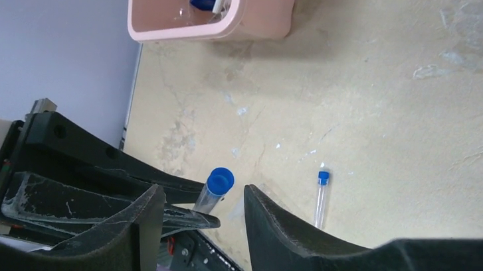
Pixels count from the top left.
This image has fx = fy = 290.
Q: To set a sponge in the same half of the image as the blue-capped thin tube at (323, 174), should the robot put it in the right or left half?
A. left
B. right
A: B
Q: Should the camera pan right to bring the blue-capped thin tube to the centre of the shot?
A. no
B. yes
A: B
